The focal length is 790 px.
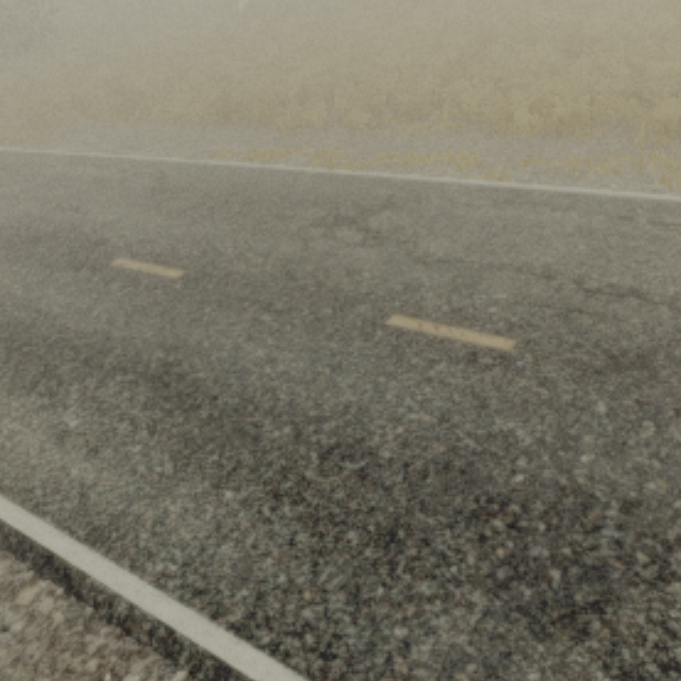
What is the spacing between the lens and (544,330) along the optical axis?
24.8 ft

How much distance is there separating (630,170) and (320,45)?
37.7 ft

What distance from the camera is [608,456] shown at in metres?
6.02

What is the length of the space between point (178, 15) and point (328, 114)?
732 inches

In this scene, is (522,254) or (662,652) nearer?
(662,652)

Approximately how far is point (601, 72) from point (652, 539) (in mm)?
12044

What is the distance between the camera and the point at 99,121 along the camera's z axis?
20.1m

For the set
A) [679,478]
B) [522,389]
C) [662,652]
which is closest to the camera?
[662,652]

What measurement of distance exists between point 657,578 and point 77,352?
22.8 ft

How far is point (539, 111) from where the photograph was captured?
13290 millimetres

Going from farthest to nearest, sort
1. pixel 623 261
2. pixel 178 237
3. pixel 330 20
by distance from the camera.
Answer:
pixel 330 20, pixel 178 237, pixel 623 261

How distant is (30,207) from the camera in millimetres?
14616

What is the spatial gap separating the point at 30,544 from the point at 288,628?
9.02ft

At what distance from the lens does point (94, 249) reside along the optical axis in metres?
12.1

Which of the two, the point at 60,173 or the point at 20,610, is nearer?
the point at 20,610

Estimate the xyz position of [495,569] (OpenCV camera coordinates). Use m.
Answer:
(1.08, 1.55, 5.51)

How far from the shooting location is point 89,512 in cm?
721

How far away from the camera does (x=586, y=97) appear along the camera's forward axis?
518 inches

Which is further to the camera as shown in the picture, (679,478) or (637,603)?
(679,478)

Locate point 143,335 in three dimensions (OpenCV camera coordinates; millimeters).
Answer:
(-2283, -110, 9484)

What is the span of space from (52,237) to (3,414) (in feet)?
16.1

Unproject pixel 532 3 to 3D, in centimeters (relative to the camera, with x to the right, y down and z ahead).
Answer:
(512, -903, 1993)

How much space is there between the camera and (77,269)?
11626 millimetres
